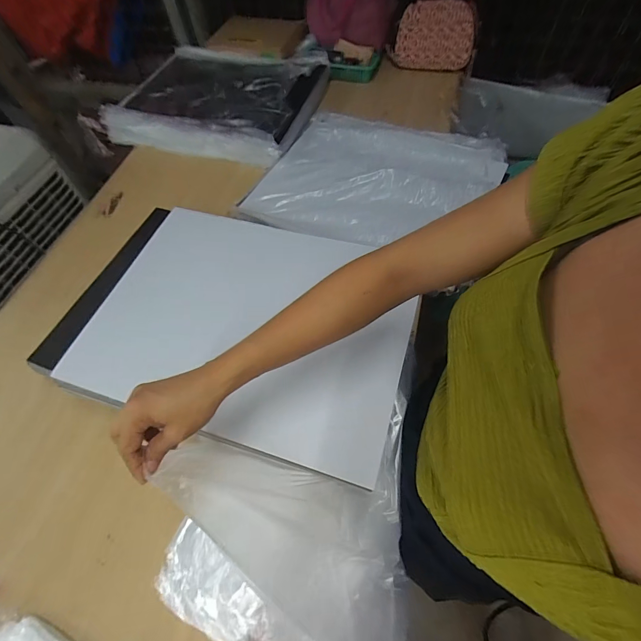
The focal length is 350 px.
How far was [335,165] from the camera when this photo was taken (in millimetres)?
912

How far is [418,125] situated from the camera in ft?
4.123

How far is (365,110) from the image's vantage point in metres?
1.220

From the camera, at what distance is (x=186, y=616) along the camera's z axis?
459 millimetres

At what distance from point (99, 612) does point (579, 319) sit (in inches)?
26.14

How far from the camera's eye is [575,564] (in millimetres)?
164

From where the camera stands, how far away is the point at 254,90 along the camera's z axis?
3.411 ft

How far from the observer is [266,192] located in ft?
2.828

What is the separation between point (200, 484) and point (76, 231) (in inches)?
30.06

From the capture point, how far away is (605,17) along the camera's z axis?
1095 millimetres

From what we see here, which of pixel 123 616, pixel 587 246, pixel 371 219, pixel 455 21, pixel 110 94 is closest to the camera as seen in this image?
pixel 587 246

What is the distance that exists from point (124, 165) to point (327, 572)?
1027 millimetres

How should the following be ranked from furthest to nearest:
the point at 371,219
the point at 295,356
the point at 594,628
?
1. the point at 371,219
2. the point at 295,356
3. the point at 594,628

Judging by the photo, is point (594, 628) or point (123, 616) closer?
point (594, 628)

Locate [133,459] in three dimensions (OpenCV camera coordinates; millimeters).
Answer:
(-177, 131, 333)

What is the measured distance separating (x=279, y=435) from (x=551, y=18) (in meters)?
1.581

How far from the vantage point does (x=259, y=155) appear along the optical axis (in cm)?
93.1

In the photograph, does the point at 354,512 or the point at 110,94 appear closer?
the point at 354,512

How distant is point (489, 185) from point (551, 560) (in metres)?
0.823

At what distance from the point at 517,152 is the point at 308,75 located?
90.0 cm

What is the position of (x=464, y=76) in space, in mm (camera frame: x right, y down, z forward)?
(497, -843, 1218)

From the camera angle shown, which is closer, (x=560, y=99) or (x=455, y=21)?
(x=455, y=21)

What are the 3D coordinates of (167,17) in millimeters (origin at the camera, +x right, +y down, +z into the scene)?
(-577, -1147, 1333)
